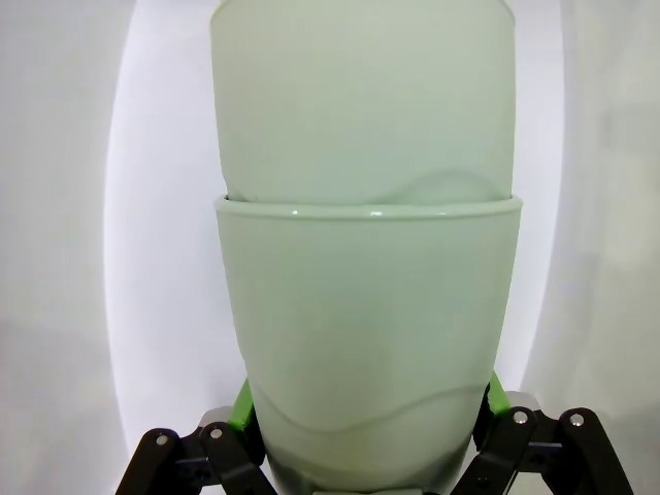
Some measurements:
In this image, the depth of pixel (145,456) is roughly 3.1 in.
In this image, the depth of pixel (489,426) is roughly 3.8 in.
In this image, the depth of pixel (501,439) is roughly 3.2 in.
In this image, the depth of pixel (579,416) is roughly 3.2 in.
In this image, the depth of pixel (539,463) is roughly 3.3 in.
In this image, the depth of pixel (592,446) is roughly 2.8 in.
